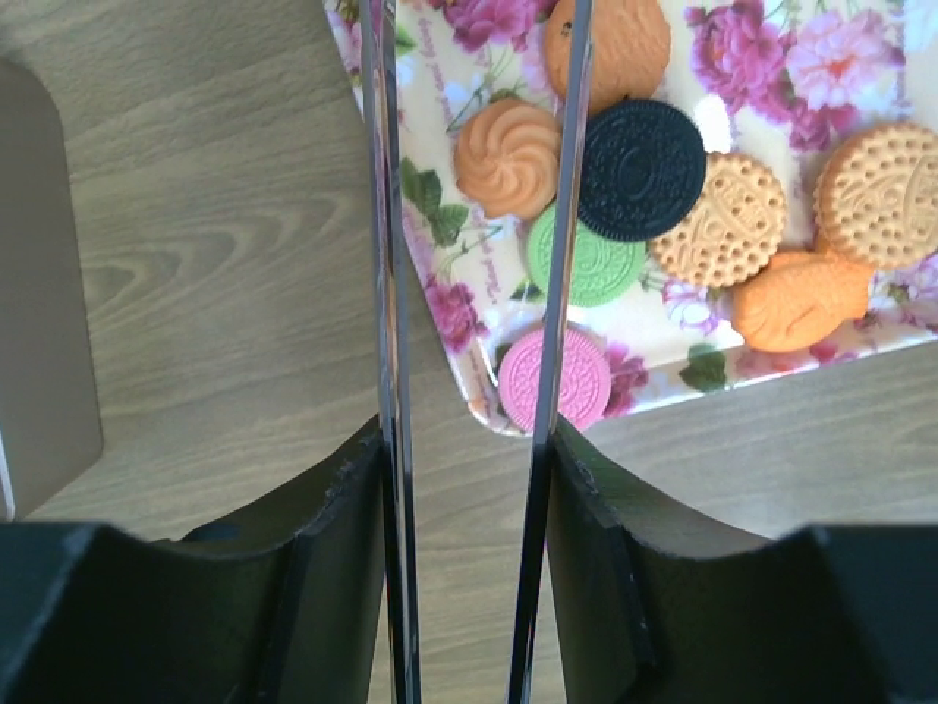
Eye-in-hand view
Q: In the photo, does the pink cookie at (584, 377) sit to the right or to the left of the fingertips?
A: Right.
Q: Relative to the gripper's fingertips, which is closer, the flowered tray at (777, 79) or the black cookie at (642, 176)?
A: The black cookie.
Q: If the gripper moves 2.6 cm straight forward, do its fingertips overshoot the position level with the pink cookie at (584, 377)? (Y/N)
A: N.
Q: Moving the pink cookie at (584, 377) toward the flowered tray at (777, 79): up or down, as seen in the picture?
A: Up.
